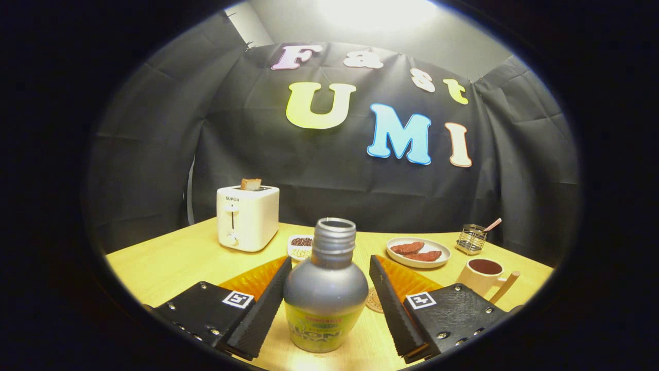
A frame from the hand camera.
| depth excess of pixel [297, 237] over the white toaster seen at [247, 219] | 131 mm |
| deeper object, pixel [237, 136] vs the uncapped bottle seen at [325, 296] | pixel [237, 136] |
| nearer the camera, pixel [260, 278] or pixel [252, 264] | pixel [260, 278] |
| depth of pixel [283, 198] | 673 mm |
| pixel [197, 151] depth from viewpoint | 624 mm |
